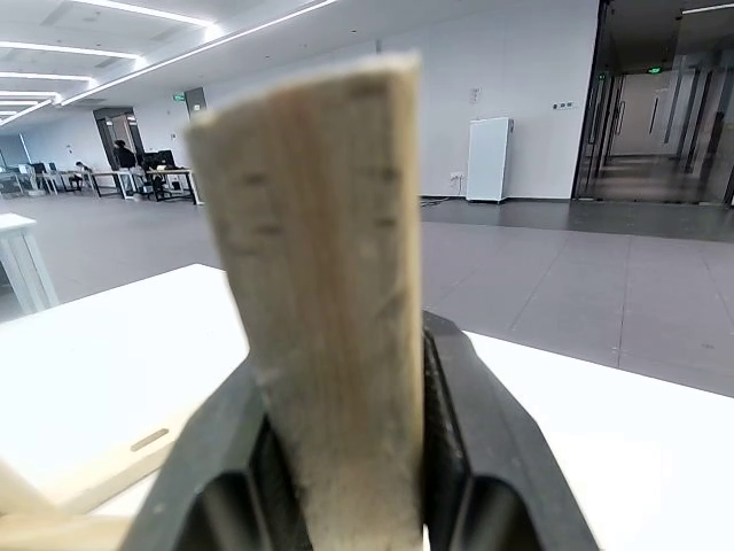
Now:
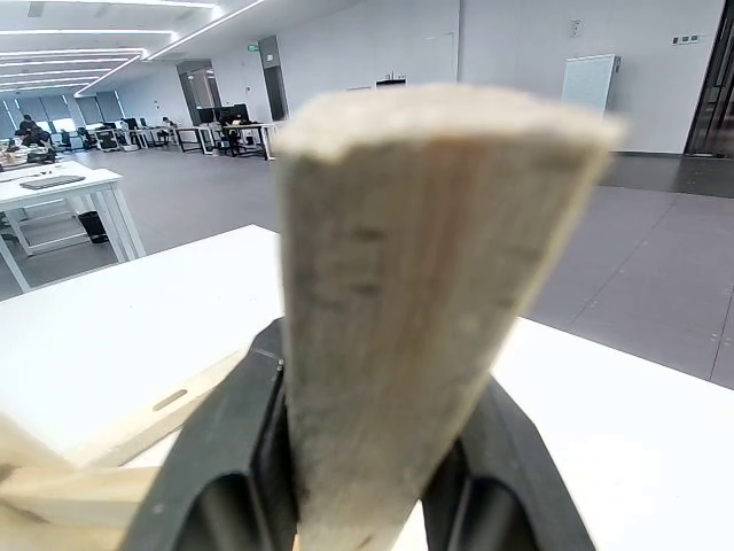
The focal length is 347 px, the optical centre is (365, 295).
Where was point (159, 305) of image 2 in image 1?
[109, 350]
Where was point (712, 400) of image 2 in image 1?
[617, 383]
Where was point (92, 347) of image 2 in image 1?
[38, 397]
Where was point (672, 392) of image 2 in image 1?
[587, 380]
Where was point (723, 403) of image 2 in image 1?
[625, 385]
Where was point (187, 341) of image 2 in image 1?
[148, 382]
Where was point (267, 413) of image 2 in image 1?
on the gripper
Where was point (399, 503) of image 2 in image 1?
on the gripper
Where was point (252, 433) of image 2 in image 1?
on the gripper
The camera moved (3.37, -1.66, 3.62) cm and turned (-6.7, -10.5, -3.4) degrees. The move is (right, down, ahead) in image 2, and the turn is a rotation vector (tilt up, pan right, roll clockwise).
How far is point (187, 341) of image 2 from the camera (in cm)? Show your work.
In image 1: (148, 382)
Lens distortion: small
Corrected for the turn = (148, 382) rotated by (6.7, 10.5, 3.4) degrees = (228, 324)
Disparity in x = 228 − 187 = 41 px
Pixels from centre = 228 − 365 = -137 px
Depth = (focal length × move right − pixels from centre × move ahead) ÷ disparity = (347 × 3.37 − (-137) × 3.62) ÷ 41 = (1169.39 − (-495.94)) ÷ 41 = 1665.33 ÷ 41 = 40.6 cm
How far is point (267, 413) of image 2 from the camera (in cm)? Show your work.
In image 1: it moves with the camera, so can't triangulate
Estimated depth ≈ 5.7 cm
